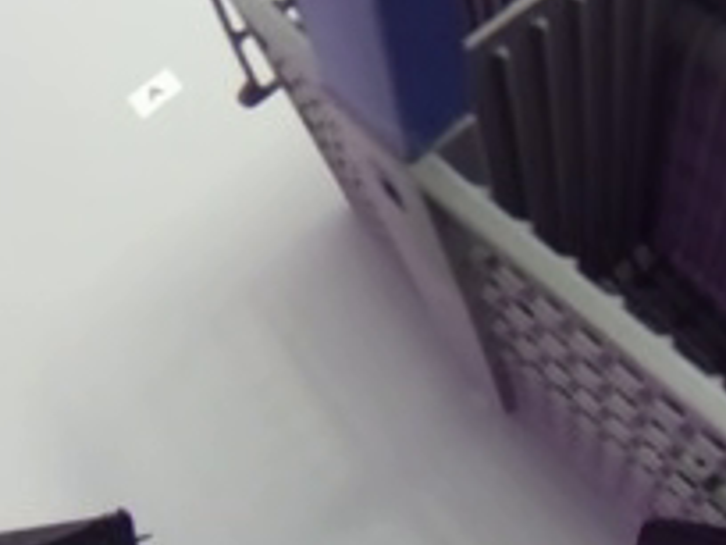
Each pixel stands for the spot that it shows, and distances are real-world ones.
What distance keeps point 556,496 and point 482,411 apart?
0.029 metres

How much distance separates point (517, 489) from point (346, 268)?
0.078 meters

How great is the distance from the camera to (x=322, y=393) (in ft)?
0.696

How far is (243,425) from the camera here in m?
0.214

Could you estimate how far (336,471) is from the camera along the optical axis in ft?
0.662

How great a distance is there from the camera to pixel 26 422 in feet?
0.762

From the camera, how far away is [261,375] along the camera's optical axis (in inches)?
8.61

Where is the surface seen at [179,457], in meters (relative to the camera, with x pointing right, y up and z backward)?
(-0.051, -0.051, -0.215)

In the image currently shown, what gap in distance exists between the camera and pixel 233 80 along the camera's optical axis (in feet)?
0.880

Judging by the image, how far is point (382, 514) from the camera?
0.194 m

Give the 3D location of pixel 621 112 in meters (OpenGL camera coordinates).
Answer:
(0.047, 0.030, -0.142)

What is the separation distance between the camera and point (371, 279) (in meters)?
0.223

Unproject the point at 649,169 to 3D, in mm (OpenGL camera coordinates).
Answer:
(61, 23, -164)

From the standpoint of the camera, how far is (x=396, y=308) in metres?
0.217
